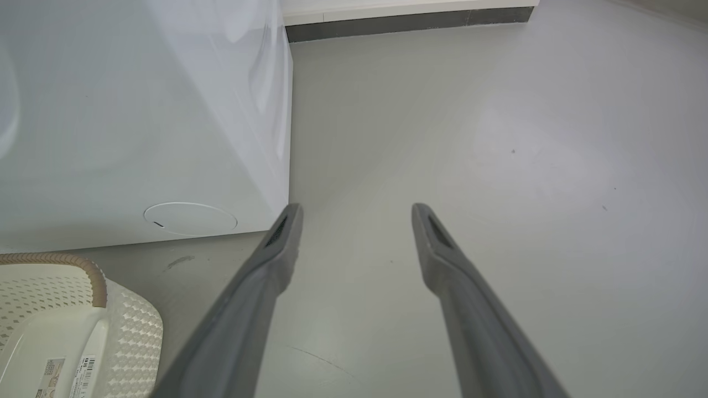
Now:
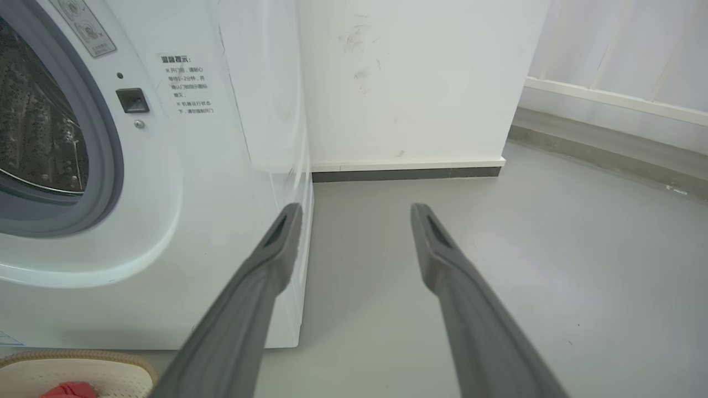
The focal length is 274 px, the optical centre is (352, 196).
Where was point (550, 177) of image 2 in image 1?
[592, 23]
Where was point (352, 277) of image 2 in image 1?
[346, 152]
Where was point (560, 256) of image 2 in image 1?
[597, 117]
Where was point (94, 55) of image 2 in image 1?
out of view
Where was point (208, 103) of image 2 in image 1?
out of view
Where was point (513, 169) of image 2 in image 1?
[548, 11]
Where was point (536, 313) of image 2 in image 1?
[565, 181]
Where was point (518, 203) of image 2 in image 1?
[551, 54]
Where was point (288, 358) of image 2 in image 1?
hidden
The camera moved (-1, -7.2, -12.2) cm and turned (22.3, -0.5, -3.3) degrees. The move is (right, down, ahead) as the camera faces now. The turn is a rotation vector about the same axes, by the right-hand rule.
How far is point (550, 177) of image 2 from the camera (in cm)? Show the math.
Match in image 1: (592, 23)
Lens distortion: too large to triangulate
Depth ≈ 100.6 cm
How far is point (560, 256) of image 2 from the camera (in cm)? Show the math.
Match in image 1: (597, 117)
Lens distortion: too large to triangulate
Depth ≈ 69.8 cm
